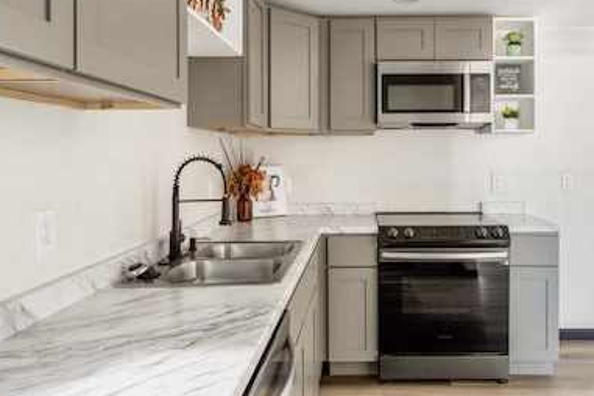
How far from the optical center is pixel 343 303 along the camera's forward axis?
273 cm

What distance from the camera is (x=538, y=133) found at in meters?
3.08

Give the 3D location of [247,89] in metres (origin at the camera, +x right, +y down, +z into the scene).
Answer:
(-0.23, -0.53, 2.35)

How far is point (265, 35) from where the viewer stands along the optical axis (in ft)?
8.79

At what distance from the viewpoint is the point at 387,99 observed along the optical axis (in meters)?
2.83

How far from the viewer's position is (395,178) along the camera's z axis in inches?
128

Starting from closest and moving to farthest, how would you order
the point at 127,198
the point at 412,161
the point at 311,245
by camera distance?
the point at 127,198 < the point at 311,245 < the point at 412,161

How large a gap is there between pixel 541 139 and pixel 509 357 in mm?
1465

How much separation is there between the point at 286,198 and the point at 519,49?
182cm

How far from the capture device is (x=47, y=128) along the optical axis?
133cm

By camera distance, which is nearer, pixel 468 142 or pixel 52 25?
pixel 52 25

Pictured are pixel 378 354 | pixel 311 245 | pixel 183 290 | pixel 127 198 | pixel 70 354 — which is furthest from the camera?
pixel 378 354

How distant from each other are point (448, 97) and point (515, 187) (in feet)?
2.85

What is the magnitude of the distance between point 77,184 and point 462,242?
192 cm

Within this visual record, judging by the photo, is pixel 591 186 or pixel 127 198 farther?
pixel 591 186

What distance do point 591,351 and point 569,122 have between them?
151cm

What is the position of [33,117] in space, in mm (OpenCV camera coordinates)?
(-645, -204, 1276)

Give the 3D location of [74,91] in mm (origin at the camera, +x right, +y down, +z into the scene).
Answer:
(-482, -238, 1114)

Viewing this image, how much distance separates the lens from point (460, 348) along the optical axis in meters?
2.61

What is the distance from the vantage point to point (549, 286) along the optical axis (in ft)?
8.52

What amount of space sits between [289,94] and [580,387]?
2.31m

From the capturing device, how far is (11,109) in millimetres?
1203
